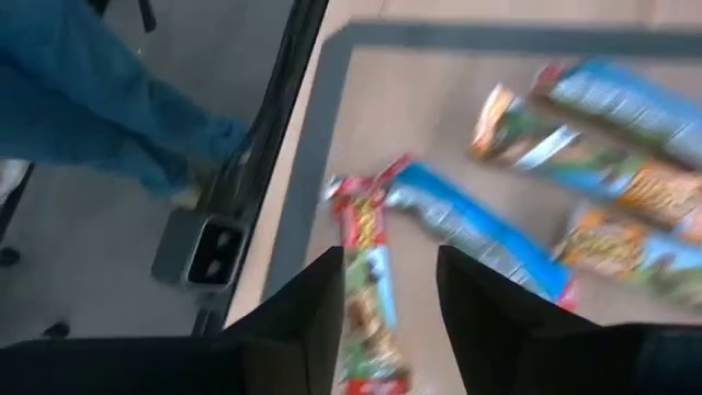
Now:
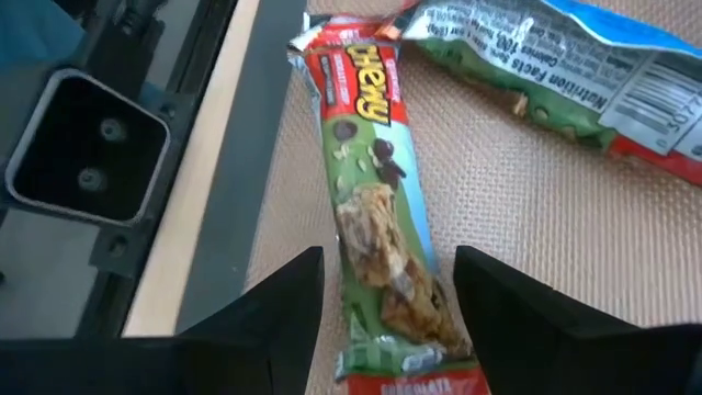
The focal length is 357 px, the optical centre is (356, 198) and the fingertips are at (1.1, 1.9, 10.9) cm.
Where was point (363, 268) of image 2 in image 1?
[358, 330]
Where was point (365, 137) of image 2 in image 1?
[362, 259]
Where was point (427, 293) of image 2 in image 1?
[388, 340]
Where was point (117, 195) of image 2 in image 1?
[222, 272]
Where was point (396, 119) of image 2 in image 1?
[379, 243]
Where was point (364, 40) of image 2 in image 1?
[363, 196]
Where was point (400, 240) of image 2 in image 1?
[378, 314]
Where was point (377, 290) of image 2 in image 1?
[364, 341]
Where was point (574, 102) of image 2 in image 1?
[468, 247]
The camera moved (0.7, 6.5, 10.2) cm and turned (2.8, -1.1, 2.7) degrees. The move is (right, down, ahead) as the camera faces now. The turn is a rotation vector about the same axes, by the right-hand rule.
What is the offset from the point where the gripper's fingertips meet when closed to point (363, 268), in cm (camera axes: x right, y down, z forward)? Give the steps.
In image 1: (358, 330)
Lens distortion: small
With the camera's turn undone = (358, 330) rotated by (-2.8, 1.1, -2.7) degrees = (372, 350)
Shift in y = 350 - 268 = 82 px
Pixels from centre = 350 - 198 = 152 px
Depth = (focal length · move down - pixels from centre · move ahead) / shift = (357 · 6.5 - 152 · 10.2) / 82 = (2320.5 - 1550.4) / 82 = 770.1 / 82 = 9.4 cm
Right of the camera = (x - centre x) · depth / focal length = (363 - 356) · 9.4 / 357 = 0.2 cm
Down from the camera = (y - centre y) · depth / focal length = (268 - 198) · 9.4 / 357 = 1.8 cm
Offset = (right, down, depth) - fingertips = (0.2, 1.8, 9.4) - (1.1, 1.9, 10.9) = (-0.9, -0.1, -1.5) cm
Between the fingers? yes
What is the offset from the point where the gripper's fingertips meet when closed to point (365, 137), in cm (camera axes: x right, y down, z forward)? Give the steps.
In image 1: (362, 259)
Lens distortion: small
With the camera's turn undone = (362, 259) rotated by (-2.8, 1.1, -2.7) degrees = (372, 277)
Shift in y = 277 - 137 = 140 px
Pixels from centre = 277 - 198 = 79 px
Depth = (focal length · move down - pixels from centre · move ahead) / shift = (357 · 6.5 - 79 · 10.2) / 140 = (2320.5 - 805.8) / 140 = 1514.7 / 140 = 10.8 cm
Right of the camera = (x - centre x) · depth / focal length = (365 - 356) · 10.8 / 357 = 0.3 cm
Down from the camera = (y - centre y) · depth / focal length = (137 - 198) · 10.8 / 357 = -1.8 cm
Offset = (right, down, depth) - fingertips = (0.3, -1.8, 10.8) - (1.1, 1.9, 10.9) = (-0.8, -3.7, -0.1) cm
Between the fingers? no
